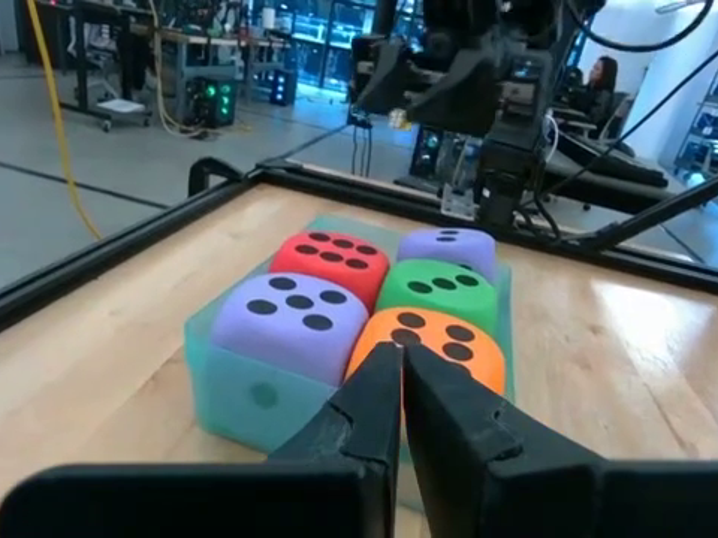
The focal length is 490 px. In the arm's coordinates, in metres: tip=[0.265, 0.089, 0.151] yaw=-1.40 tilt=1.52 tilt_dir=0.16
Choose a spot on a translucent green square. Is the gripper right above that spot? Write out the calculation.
Translucent green square: at (247, 392)
Going straight down, the gripper lands: below the image
Error right in the image ≈ -0.052 m
Error up in the image ≈ 0.125 m
Image right, in the arm's axes = (cos(yaw), sin(yaw)) = (cos(-1.40), sin(-1.40)) = (0.170, -0.985)
Image up, in the arm's axes = (-sin(yaw), cos(yaw)) = (0.985, 0.170)
Move = error right · image right + error up · image up = -0.052 · (0.170, -0.985) + 0.125 · (0.985, 0.170) = (0.114, 0.072) m
New position = tip + move = (0.265, 0.089) + (0.114, 0.072) = (0.379, 0.161) m
Length of the move = √(0.114² + 0.072²) = 0.135 m
Lined up (within 0.02 m)? 0.135 ≥ 0.02, so no
